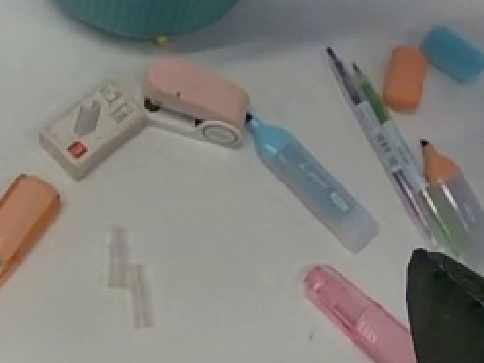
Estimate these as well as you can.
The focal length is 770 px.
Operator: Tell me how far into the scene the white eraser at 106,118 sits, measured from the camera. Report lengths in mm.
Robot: 426 mm
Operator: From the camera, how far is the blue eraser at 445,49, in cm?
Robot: 50.2 cm
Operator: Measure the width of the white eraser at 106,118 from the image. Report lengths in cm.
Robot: 3.2 cm
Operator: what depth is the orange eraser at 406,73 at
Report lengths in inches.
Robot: 19.1 in
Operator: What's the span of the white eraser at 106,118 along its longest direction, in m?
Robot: 0.056 m
